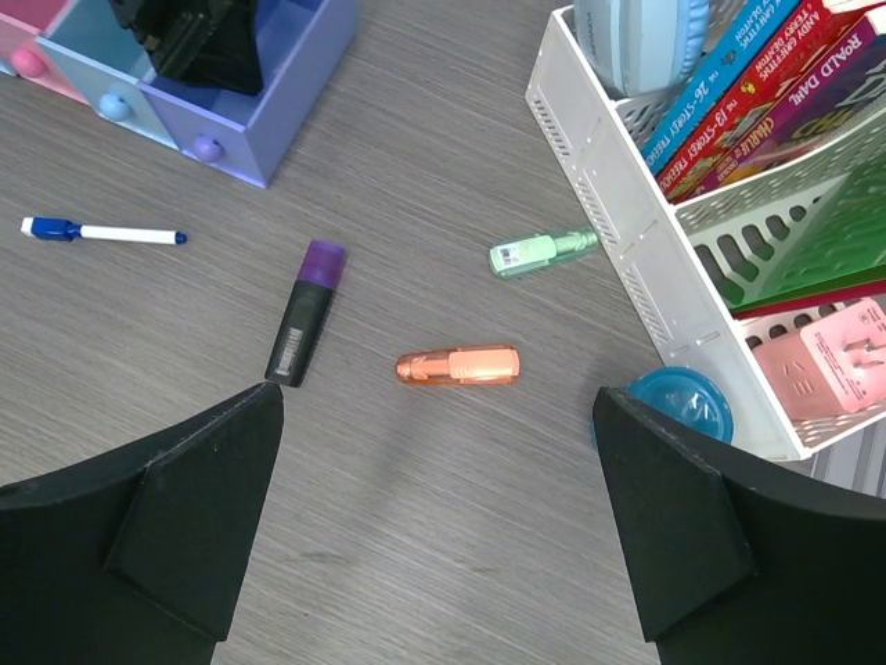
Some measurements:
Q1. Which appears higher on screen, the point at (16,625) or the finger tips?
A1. The finger tips

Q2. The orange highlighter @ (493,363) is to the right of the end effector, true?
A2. Yes

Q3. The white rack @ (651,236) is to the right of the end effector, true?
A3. Yes

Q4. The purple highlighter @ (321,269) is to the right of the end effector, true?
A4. No

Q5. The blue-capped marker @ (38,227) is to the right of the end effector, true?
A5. No

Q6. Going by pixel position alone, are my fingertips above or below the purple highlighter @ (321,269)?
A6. Below

